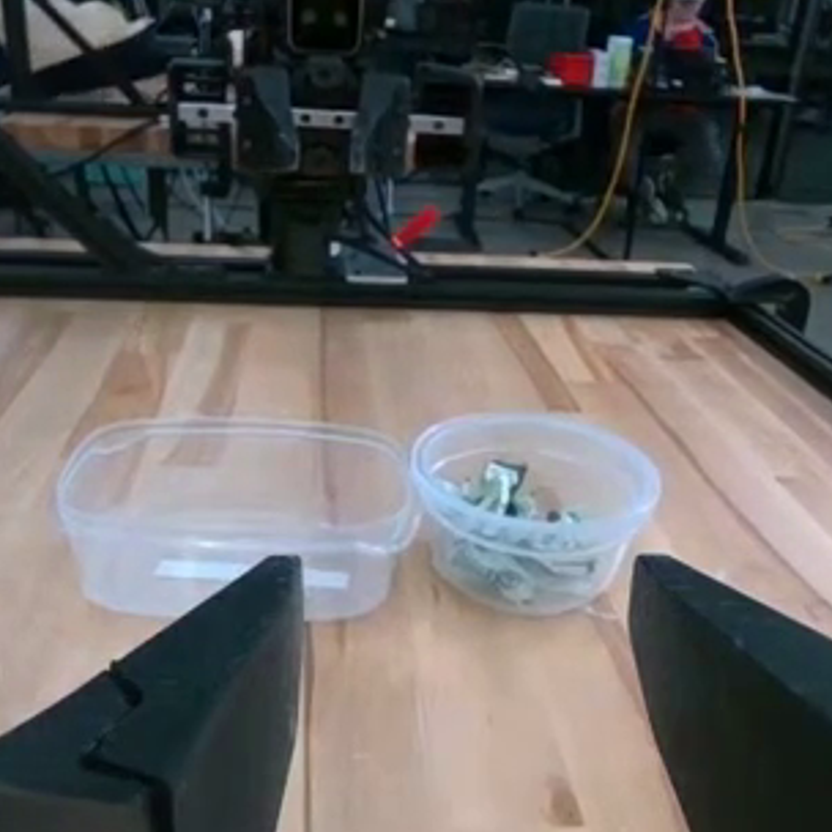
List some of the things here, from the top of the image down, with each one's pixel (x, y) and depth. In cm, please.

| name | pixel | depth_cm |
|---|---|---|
| black office chair | [521, 124] | 358.9 |
| round clear plastic bowl | [581, 466] | 41.1 |
| round clear plastic bowl | [157, 518] | 42.0 |

